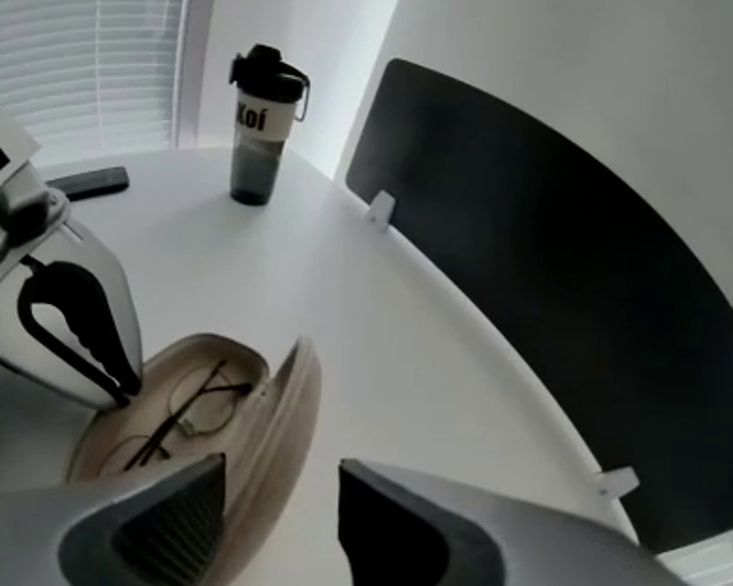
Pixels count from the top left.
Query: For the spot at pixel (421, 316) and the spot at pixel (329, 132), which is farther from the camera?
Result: the spot at pixel (329, 132)
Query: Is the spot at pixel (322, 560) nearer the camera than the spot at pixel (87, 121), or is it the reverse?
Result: the spot at pixel (322, 560)
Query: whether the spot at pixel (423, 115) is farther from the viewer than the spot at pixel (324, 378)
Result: yes
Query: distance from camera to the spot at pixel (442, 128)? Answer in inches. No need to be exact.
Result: 15 inches
